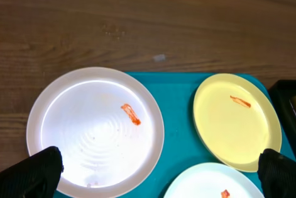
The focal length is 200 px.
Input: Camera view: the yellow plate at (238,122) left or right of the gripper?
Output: Right
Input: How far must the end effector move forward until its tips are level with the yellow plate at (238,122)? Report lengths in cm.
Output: ~25.4 cm
